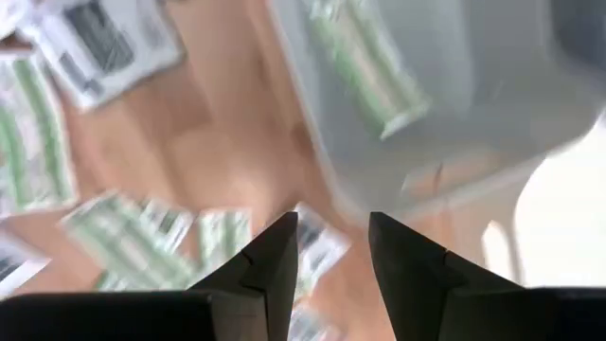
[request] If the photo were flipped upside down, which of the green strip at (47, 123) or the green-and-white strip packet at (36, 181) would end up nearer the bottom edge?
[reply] the green strip
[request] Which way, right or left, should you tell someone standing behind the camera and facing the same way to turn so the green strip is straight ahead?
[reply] left
